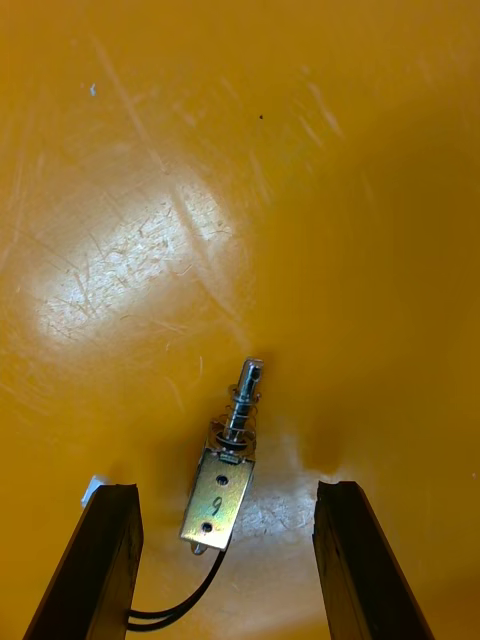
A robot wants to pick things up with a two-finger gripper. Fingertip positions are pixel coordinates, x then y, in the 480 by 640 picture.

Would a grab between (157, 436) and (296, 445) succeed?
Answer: Yes

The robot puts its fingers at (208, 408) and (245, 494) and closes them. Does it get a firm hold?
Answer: No

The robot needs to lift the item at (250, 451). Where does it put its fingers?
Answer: [[167, 425], [293, 463]]

